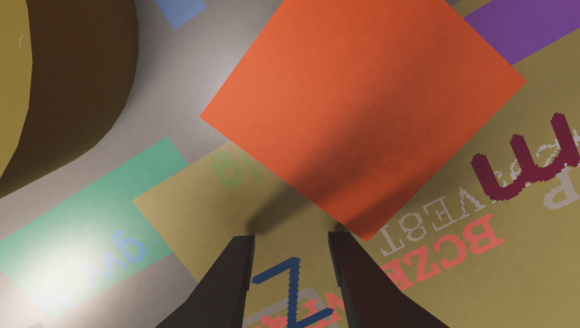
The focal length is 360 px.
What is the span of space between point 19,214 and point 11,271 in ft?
0.085

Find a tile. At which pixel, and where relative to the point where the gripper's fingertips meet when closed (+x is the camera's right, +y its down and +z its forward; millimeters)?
[361,100], offset (22, -47, -17)

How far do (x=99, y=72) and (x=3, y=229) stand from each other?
0.085 m

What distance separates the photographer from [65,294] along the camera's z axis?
5.58 inches

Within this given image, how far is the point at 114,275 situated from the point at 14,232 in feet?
0.128

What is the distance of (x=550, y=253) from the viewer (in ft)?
0.438

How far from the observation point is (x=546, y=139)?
0.392 ft

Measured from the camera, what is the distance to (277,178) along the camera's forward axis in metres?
0.125

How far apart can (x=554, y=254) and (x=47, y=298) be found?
7.74 inches

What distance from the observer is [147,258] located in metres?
0.136

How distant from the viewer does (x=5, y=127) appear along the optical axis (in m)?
0.071

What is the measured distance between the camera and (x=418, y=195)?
12.7 cm

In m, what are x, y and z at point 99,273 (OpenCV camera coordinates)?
(-0.074, 0.043, 0.138)

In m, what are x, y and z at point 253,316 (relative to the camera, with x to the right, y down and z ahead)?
(-0.015, 0.061, 0.144)

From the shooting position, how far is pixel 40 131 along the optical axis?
0.254ft
